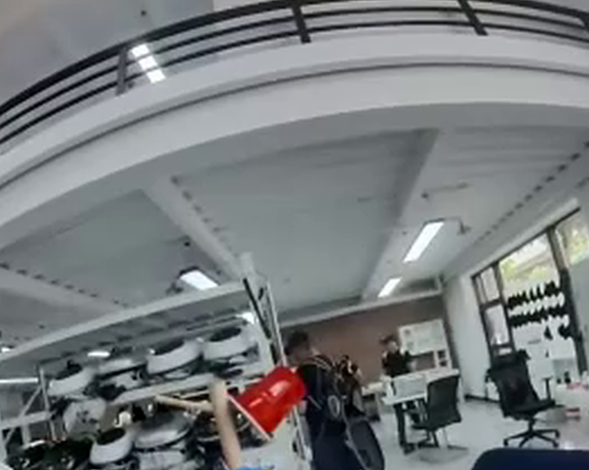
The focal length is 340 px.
How far does the camera sit from the surface at (x=392, y=145), in m? No need to be exact.

2.7 m

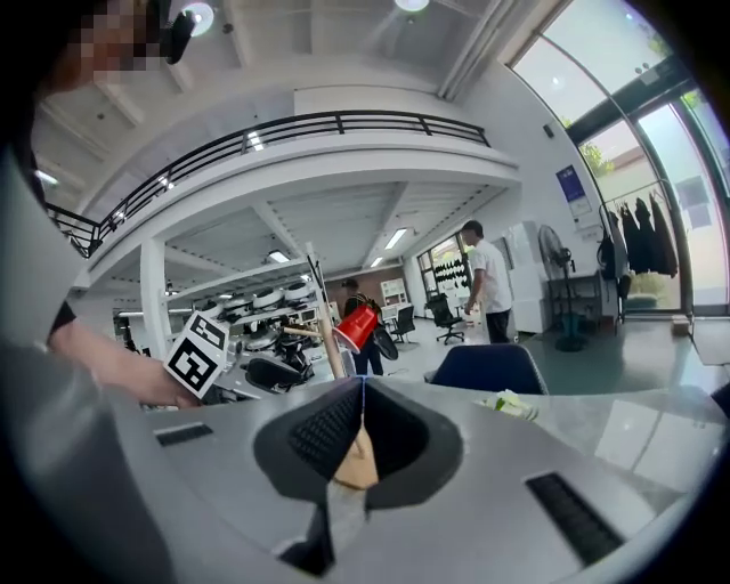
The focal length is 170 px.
How far does the camera sit from the surface at (x=465, y=146), in m? No need to be exact.

1.7 m

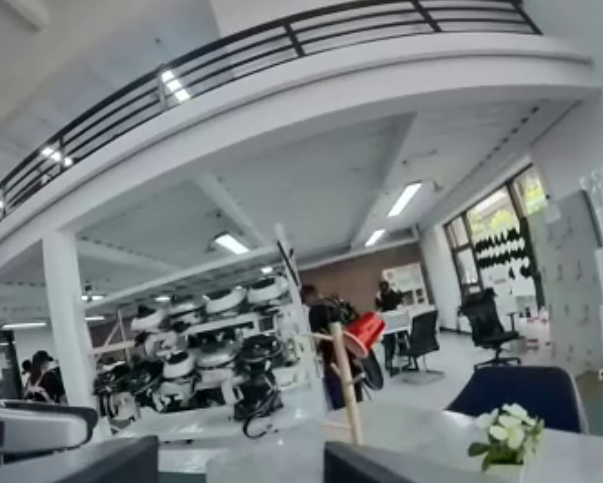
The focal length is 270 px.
How far does the camera sit from the surface at (x=155, y=206), in m? No need to be exact.

2.9 m

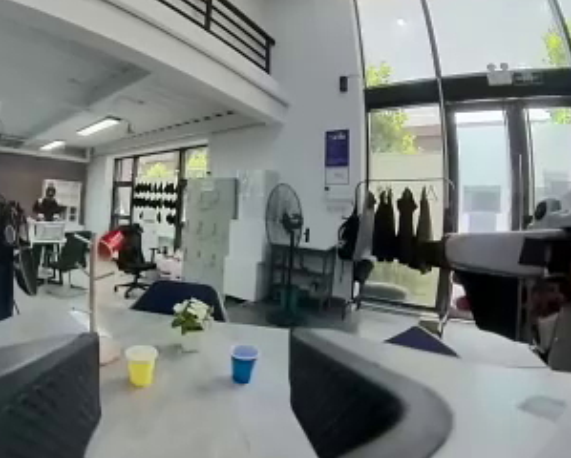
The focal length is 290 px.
How far does the camera sit from the surface at (x=344, y=145), in m? No need to be exact.

3.6 m

